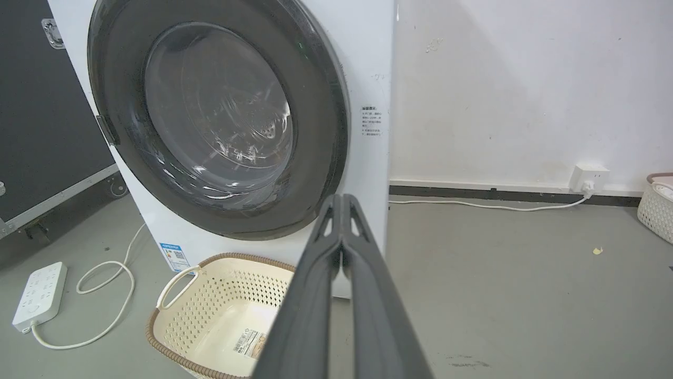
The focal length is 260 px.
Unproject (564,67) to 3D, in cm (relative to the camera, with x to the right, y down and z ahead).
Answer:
(69.4, -36.4, 74.2)

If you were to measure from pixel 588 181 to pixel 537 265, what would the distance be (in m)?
0.412

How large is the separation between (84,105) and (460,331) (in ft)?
5.082

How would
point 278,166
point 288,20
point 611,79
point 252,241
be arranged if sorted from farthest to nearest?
point 611,79
point 252,241
point 278,166
point 288,20

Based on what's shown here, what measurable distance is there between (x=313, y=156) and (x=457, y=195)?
0.795m

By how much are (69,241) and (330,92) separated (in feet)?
4.117

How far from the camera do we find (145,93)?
1.575 feet

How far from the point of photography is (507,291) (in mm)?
659

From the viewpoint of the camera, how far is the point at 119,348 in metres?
0.587

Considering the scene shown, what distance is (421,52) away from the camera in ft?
2.632

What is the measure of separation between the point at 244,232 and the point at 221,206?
72 mm

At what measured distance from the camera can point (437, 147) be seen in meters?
0.939

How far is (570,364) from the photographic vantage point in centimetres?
49.5

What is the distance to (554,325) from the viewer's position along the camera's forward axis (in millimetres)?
569

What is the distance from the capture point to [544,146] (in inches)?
34.03

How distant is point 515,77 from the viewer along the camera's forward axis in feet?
2.564

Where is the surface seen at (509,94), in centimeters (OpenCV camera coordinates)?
(56.0, -29.9, 80.8)

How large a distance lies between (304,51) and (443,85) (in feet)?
2.131

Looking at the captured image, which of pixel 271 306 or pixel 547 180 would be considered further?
pixel 547 180

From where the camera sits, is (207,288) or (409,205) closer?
(207,288)

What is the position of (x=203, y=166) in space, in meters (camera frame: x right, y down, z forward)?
(-0.291, -0.047, 0.562)

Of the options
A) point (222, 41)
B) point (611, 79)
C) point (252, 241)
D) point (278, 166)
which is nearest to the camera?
point (222, 41)

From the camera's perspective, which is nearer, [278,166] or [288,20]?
[288,20]
